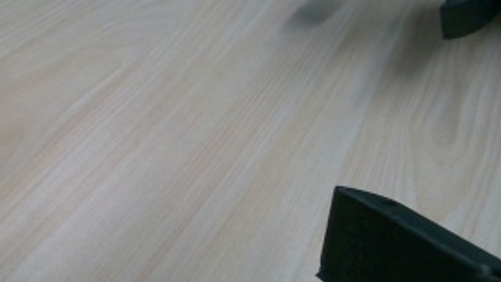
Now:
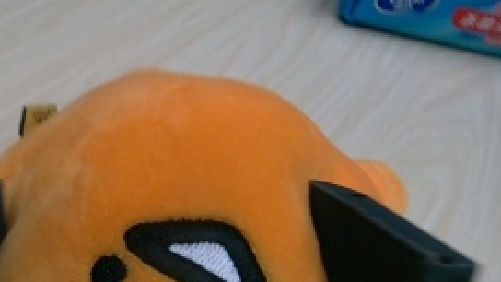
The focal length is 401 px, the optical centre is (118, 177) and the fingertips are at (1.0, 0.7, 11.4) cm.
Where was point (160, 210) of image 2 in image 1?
out of view
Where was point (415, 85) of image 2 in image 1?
out of view
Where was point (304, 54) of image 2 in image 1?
out of view
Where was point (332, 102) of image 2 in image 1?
[57, 10]
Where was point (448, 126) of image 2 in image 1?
[156, 18]
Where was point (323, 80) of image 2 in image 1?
out of view
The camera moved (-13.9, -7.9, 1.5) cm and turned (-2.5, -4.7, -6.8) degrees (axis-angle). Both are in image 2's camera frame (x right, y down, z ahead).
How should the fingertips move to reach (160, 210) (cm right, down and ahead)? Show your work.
Match in image 1: out of view, so can't triangulate
Depth ~ 8.2 cm
Right of the camera = (x - centre x) * depth / focal length = (160 - 118) * 8.2 / 401 = 0.9 cm
Down from the camera = (y - centre y) * depth / focal length = (210 - 177) * 8.2 / 401 = 0.7 cm
Offset = (right, down, depth) - fingertips = (0.9, 0.7, 8.2) - (1.0, 0.7, 11.4) = (-0.1, 0.0, -3.2) cm
Is that point where the fingertips would close? maybe
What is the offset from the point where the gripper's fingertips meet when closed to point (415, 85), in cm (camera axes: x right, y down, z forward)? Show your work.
Match in image 1: out of view, so can't triangulate
Depth ~ 25.9 cm
Right of the camera ~ 19.4 cm
Down from the camera ~ -6.0 cm
Offset = (right, down, depth) - fingertips = (19.4, -6.0, 25.9) - (1.0, 0.7, 11.4) = (18.4, -6.7, 14.5) cm
Is that point where the fingertips would close? no
